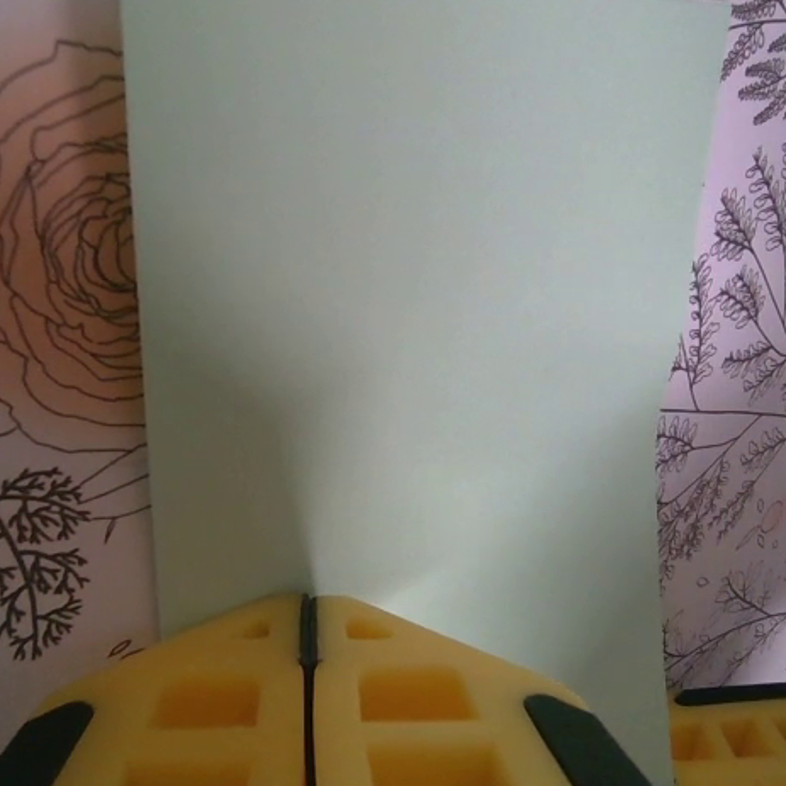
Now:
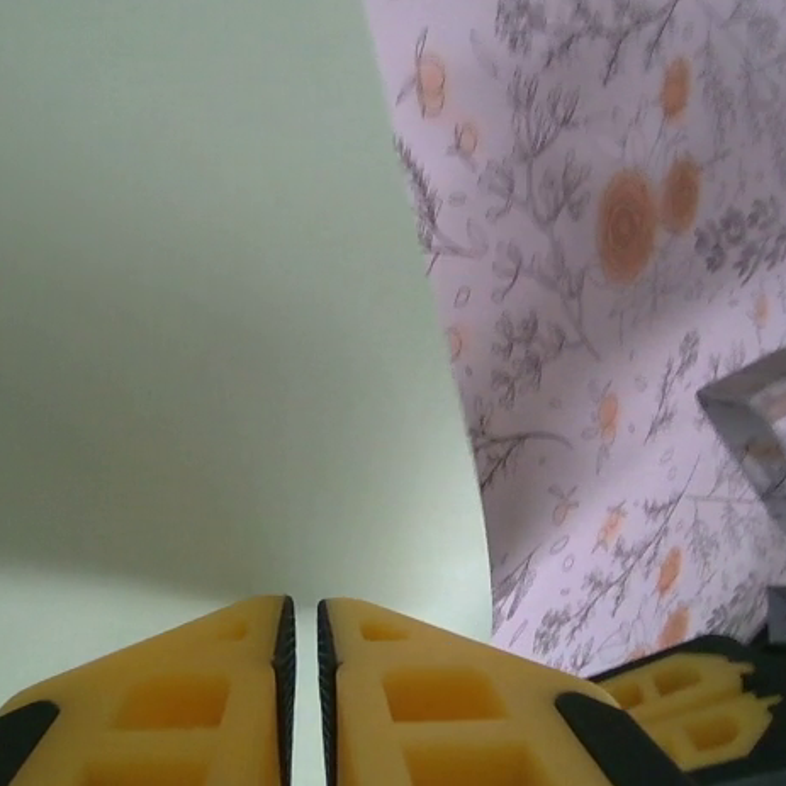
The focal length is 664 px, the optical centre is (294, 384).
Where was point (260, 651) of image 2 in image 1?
on the gripper
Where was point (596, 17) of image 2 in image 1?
out of view
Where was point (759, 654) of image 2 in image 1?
moved
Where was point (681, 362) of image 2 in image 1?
out of view
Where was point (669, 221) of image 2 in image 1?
out of view
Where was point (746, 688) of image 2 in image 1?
moved
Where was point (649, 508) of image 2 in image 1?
out of view
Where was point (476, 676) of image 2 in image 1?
on the gripper
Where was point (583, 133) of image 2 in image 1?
out of view
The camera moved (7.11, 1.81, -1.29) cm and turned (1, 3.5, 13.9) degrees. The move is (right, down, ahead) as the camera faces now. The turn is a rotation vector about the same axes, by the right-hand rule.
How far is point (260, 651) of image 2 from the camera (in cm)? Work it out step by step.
Match in image 1: it moves with the camera, so can't triangulate
Depth ~ 7.4 cm
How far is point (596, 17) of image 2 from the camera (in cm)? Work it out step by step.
Match in image 1: out of view, so can't triangulate
Depth ~ 20.2 cm
